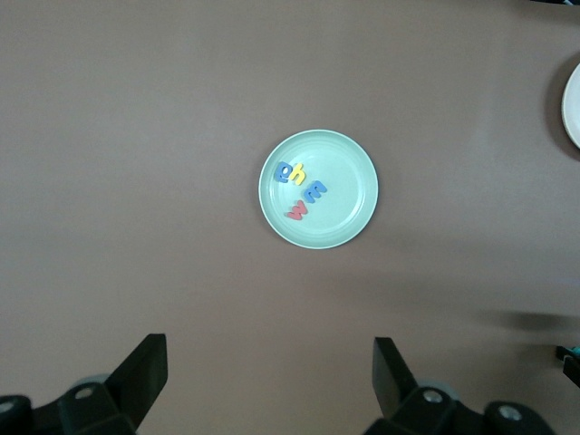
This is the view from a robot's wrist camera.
Along the viewing direction, how far away is the spot at [132, 192], in cm?
Around 62.6 centimetres
Give me the range from the camera to the green plate at pixel [349, 154]. I need it in cm.
Around 59.4 centimetres
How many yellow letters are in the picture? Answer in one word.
One
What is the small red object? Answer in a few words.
A toy letter
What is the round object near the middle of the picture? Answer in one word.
Plate
